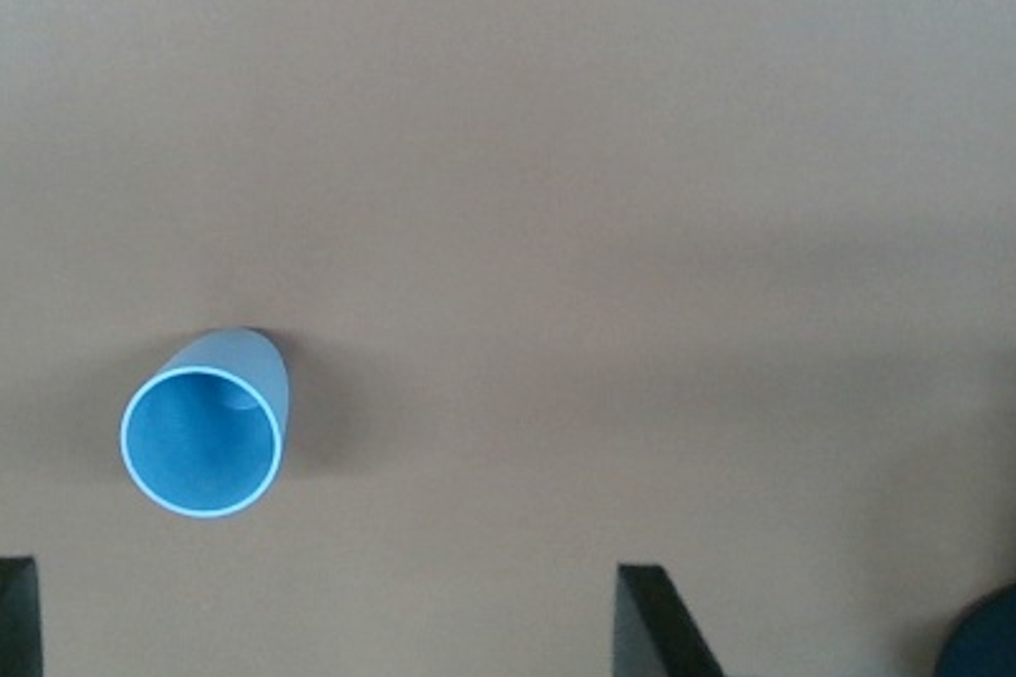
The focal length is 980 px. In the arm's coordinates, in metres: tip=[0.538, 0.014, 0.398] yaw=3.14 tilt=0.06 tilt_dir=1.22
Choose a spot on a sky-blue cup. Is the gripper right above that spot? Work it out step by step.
Sky-blue cup: pixel (205, 423)
Where the gripper would land: (389, 212)
Gap right in the image ≈ -0.104 m
Gap up in the image ≈ -0.113 m
Image right, in the arm's axes = (cos(yaw), sin(yaw)) = (cos(3.14), sin(3.14)) = (-1.000, 0.002)
Image up, in the arm's axes = (-sin(yaw), cos(yaw)) = (-0.002, -1.000)
Move = gap right · image right + gap up · image up = -0.104 · (-1.000, 0.002) + (-0.113) · (-0.002, -1.000) = (0.104, 0.113) m
Target = tip + move = (0.538, 0.014) + (0.104, 0.113) = (0.642, 0.127) m
Distance to move = √(0.104² + 0.113²) = 0.154 m
Lined up (within 0.02 m)? 0.154 ≥ 0.02, so no
